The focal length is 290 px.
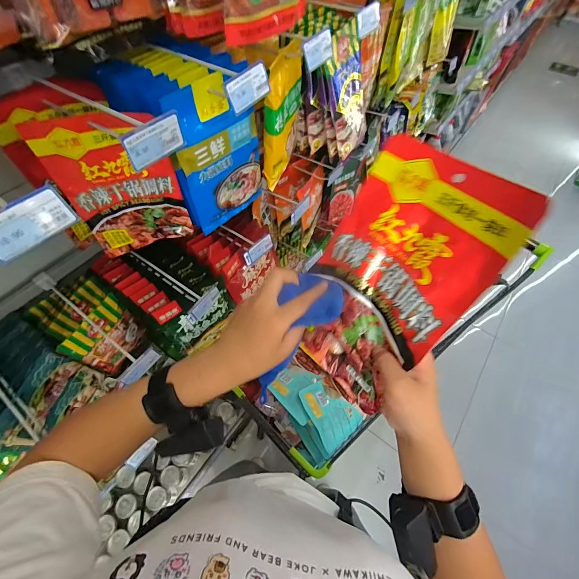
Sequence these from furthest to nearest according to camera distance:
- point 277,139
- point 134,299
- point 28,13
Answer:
point 134,299, point 277,139, point 28,13

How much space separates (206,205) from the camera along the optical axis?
605 mm

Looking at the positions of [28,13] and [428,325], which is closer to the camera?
[428,325]

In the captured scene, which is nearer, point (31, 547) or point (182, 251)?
point (31, 547)

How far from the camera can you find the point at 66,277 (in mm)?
732

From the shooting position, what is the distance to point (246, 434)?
132.2 centimetres

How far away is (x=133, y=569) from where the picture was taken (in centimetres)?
19.2

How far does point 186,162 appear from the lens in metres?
0.52

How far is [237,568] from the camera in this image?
0.20m

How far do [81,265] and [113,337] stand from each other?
20.5 cm

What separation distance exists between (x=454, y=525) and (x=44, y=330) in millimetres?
819

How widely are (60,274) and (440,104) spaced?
6.374 feet

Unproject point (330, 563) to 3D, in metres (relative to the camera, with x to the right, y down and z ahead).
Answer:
(0.031, 0.206, 0.218)

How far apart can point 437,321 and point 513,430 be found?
2056 millimetres

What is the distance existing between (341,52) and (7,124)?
0.65m

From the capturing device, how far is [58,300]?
2.262ft

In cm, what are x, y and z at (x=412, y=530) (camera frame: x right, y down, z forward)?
(11.0, 21.6, 25.9)

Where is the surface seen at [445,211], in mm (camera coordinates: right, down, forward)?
(149, -75, 277)

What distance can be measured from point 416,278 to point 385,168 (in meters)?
0.13

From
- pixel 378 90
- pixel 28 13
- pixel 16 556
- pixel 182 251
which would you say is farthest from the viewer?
pixel 378 90

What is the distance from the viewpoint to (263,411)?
71.6 centimetres

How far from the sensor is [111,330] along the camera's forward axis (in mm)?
728
